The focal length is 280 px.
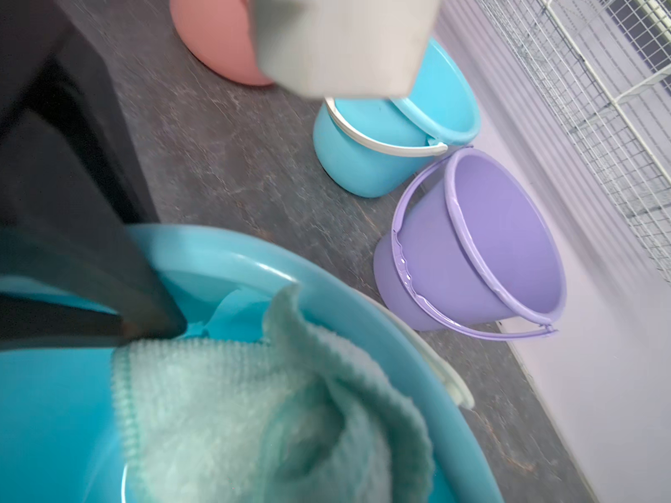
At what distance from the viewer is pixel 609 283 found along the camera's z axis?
44.1cm

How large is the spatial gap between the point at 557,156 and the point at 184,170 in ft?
1.866

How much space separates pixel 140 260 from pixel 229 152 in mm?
344

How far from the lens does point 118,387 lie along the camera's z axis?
0.079 meters

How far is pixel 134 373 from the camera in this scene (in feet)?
0.261

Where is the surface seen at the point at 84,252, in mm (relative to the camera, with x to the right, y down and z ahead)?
(-48, 0, 57)

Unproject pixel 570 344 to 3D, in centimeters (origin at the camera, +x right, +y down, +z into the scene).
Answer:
(44.1, 16.3, 50.6)

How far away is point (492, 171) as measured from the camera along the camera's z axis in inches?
14.68

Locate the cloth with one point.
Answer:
(232, 414)

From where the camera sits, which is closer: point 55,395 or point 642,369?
point 55,395

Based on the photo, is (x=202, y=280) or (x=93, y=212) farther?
(x=202, y=280)

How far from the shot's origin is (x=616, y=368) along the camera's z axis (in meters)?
0.462

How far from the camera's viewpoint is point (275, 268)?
8.9 cm

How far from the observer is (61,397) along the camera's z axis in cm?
11.9

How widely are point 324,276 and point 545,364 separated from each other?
657mm

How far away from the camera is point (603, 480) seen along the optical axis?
51.9cm

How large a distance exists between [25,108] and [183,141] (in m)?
0.348

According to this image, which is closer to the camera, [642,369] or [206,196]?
[206,196]
